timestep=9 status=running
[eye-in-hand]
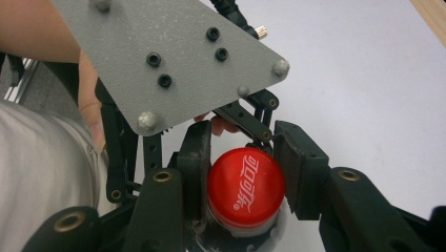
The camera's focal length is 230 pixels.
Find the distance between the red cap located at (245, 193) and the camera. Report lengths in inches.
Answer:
3.5 inches
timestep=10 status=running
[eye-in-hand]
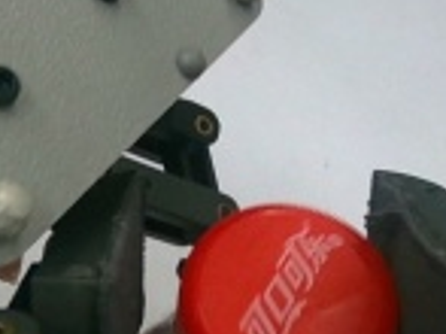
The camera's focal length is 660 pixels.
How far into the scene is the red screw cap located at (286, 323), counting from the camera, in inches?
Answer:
4.0 inches
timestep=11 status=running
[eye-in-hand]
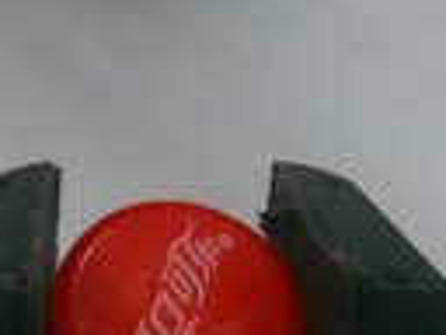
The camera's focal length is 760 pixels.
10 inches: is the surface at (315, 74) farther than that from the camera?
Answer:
nope
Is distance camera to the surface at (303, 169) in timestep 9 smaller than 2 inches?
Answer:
nope
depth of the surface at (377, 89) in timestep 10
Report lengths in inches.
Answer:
16.4 inches
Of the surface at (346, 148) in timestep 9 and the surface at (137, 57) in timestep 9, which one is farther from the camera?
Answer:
the surface at (346, 148) in timestep 9
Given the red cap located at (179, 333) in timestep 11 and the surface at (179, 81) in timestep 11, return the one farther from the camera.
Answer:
the surface at (179, 81) in timestep 11
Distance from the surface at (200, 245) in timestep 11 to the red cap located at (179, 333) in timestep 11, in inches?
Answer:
0.4 inches
